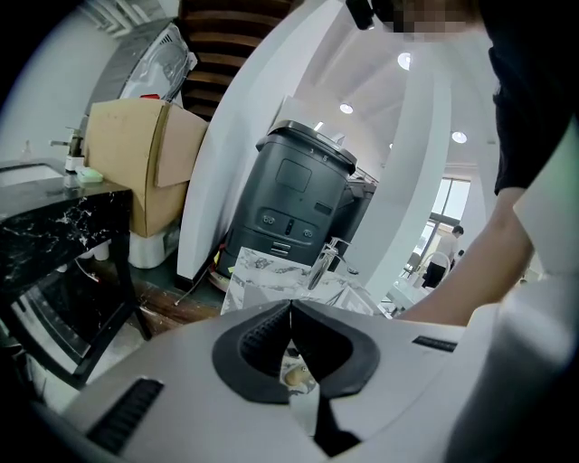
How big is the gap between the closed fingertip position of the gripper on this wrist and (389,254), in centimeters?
57.5

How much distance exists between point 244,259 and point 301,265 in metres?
0.185

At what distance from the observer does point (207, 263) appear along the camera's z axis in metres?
0.823

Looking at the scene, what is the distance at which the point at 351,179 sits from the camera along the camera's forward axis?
3.421 feet

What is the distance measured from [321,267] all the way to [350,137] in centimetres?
535.3

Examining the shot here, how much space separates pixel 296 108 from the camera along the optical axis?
1.350 m

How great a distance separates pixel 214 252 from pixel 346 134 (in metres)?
5.272

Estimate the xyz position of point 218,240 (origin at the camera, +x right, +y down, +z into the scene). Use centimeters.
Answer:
(-56.5, 5.6, 102.9)

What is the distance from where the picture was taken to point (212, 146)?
46.1 centimetres

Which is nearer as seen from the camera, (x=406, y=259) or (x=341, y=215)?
(x=406, y=259)

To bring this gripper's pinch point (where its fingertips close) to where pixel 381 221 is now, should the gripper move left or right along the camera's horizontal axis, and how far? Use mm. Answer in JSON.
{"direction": "right", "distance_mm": 423}

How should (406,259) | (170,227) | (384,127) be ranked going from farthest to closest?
(384,127) > (170,227) > (406,259)

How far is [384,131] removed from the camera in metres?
3.638

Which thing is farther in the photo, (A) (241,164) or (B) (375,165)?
(B) (375,165)

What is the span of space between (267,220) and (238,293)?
0.487m

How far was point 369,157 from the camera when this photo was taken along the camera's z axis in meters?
4.150

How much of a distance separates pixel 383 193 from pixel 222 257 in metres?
0.939

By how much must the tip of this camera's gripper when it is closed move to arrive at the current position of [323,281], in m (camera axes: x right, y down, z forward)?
(0.111, 0.114, 0.339)

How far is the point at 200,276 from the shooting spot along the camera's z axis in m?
0.712

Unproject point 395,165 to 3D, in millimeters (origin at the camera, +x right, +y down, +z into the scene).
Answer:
(534, -337, 541)

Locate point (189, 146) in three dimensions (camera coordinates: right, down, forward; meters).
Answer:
(-0.368, -0.321, 0.392)

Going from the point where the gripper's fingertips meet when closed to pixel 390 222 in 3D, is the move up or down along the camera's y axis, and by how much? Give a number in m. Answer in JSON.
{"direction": "up", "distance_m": 0.102}

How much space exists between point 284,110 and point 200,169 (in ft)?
5.023

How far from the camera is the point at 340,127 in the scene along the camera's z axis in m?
3.833

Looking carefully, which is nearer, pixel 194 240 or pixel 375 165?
pixel 194 240

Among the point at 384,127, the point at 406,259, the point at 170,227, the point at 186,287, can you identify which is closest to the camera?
the point at 406,259

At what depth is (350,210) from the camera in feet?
3.235
